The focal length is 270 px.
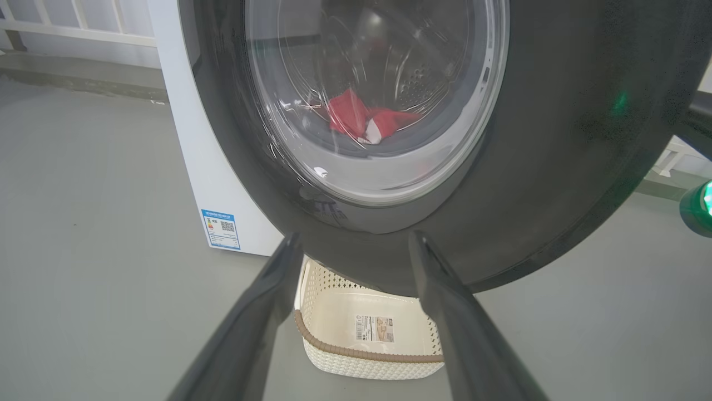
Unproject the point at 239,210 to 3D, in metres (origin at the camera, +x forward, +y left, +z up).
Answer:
(0.527, 0.225, -0.033)

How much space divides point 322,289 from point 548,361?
0.47 m

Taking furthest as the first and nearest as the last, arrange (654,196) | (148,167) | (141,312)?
1. (654,196)
2. (148,167)
3. (141,312)

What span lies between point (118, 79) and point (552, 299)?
1540 millimetres

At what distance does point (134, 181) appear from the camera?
731 millimetres

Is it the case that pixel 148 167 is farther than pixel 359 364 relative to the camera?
Yes

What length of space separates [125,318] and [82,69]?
3.455 feet

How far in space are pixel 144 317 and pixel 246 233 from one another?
23.0 centimetres

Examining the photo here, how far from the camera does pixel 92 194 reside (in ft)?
2.25

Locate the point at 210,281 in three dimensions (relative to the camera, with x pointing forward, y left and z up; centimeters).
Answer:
(55.8, 30.0, -18.2)

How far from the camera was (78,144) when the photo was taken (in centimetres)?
80.1

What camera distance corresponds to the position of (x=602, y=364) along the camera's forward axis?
53.0cm

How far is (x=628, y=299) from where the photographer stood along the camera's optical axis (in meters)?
0.67

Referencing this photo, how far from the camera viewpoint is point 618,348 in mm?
562

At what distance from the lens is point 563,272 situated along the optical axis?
2.362ft

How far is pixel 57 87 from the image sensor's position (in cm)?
97.5

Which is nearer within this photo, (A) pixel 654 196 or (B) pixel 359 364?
(B) pixel 359 364

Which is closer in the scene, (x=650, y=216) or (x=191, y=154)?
(x=191, y=154)

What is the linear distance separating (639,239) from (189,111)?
4.371 ft

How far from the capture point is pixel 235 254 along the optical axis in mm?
619

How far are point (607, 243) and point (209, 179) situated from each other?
114.5 cm

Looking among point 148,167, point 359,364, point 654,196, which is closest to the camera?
point 359,364

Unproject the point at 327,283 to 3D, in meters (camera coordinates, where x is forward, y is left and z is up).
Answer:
(0.559, 0.057, -0.185)
